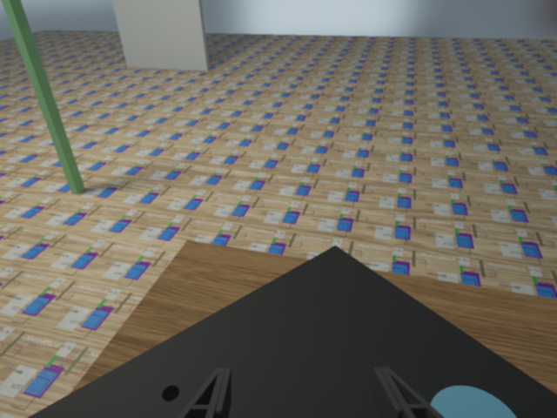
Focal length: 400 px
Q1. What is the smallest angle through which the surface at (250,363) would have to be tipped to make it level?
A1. 0°

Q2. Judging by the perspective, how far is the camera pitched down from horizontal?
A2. 33°

